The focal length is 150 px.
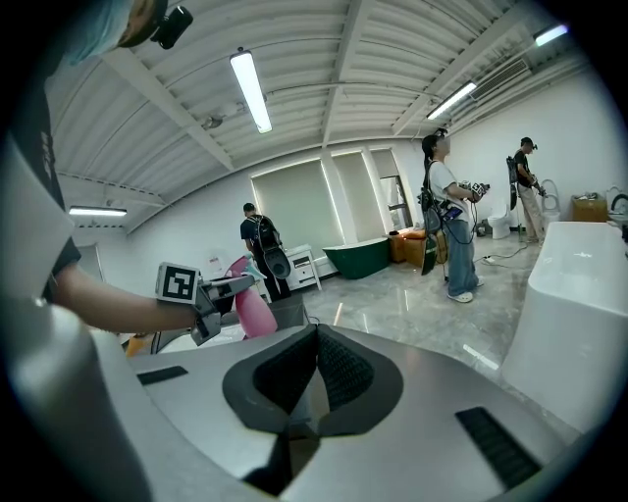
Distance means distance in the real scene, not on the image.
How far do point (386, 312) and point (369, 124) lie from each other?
3.575 meters

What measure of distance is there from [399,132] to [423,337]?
4.144m

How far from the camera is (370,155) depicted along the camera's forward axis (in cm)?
298.0

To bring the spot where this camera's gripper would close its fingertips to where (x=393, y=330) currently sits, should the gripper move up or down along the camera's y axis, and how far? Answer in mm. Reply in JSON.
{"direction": "down", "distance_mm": 668}

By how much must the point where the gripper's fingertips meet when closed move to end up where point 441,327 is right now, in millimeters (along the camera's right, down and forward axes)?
(1028, 585, 798)

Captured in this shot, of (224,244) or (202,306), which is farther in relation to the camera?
(224,244)

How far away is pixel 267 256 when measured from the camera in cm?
209.5

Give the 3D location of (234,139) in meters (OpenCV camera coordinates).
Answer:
(-1.362, -1.846, 1.972)

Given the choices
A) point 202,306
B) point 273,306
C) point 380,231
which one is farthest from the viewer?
point 380,231

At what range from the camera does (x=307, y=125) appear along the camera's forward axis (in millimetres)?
2249

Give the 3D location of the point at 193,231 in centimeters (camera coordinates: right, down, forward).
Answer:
(-264.6, -38.4, 269.8)

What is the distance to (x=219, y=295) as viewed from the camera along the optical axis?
0.260 metres

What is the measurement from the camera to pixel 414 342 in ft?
2.971

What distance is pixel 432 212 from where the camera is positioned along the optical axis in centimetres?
104.6

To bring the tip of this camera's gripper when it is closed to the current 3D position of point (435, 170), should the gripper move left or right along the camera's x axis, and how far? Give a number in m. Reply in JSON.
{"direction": "right", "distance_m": 0.942}

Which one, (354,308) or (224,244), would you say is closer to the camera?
(354,308)

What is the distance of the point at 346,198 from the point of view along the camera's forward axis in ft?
10.176

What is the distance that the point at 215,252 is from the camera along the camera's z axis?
2.778 meters

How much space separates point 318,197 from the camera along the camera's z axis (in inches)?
120.99

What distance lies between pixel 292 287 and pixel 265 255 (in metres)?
0.850

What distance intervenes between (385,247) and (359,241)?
0.706 meters

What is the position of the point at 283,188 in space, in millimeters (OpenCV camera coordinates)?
(-677, -1285, 2965)

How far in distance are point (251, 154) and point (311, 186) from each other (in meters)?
1.405

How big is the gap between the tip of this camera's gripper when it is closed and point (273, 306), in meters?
0.537

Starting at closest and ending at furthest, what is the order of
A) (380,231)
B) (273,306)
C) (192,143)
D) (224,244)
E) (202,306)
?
(202,306) → (273,306) → (192,143) → (224,244) → (380,231)

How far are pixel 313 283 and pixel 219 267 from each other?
1.988 m

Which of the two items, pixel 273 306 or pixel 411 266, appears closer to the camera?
pixel 273 306
